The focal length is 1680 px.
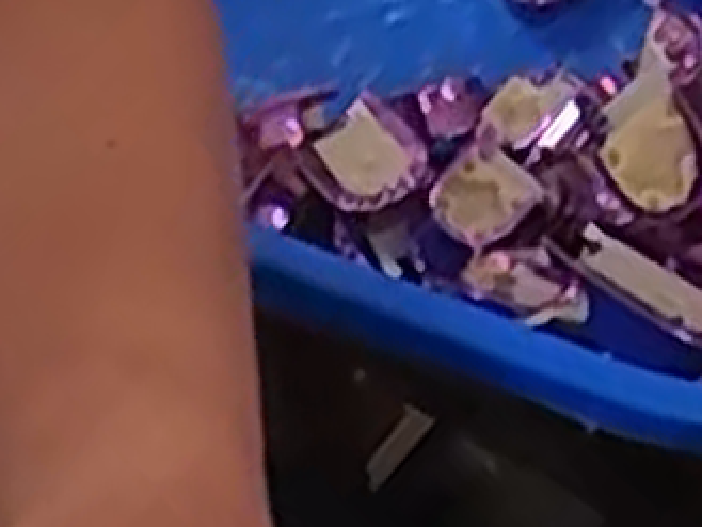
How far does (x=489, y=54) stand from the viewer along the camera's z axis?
2.311 ft

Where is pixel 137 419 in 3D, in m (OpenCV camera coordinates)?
(-0.031, 0.022, 0.243)

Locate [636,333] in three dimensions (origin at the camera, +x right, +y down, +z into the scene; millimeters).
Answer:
(71, 17, 416)

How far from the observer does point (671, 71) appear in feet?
1.435

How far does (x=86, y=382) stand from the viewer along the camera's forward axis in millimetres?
247

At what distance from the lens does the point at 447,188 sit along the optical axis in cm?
57.2

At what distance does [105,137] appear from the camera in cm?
28.6

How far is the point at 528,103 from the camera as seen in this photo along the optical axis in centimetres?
60.1

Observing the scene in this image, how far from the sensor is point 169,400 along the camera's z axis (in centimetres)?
24.9

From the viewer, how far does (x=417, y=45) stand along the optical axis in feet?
2.353

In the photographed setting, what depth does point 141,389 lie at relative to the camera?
0.812 feet

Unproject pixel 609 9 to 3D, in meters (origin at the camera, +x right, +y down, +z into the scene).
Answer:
(0.107, -0.105, 0.696)
